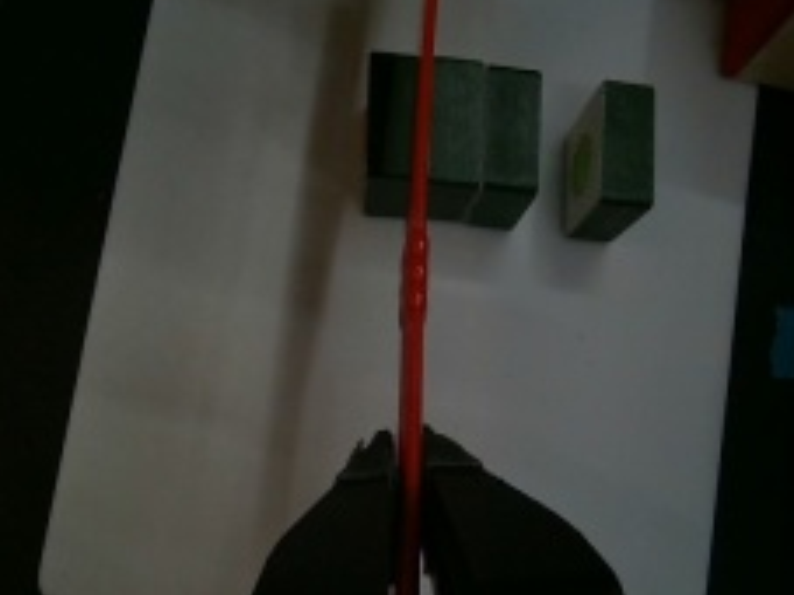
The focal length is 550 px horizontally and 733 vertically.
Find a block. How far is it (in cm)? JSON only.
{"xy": [610, 152], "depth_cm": 21.9}
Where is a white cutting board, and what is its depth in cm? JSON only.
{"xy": [243, 337], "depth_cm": 24.4}
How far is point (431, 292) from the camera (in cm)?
24.9
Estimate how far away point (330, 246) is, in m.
0.249
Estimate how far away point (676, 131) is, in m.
0.263
